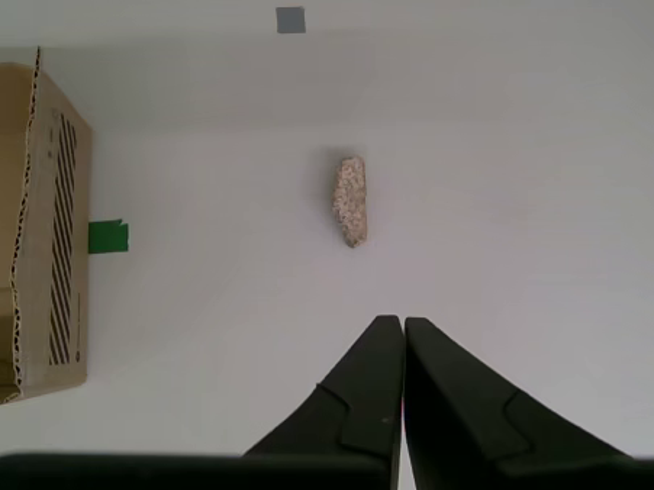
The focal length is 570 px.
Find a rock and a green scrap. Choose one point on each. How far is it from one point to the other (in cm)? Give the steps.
Rock: at (350, 212), depth: about 44.6 cm
Green scrap: at (108, 235), depth: about 44.0 cm
Gap across the image: about 18.9 cm
Depth gap = 44.6 - 44.0 = 0.6 cm
Straight-line distance = sqrt(gap across the image^2 + depth gap^2) = sqrt(18.9^2 + 0.6^2) = 18.9 cm
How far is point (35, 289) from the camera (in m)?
0.333
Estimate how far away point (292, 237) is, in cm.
45.6
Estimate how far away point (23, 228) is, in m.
0.315
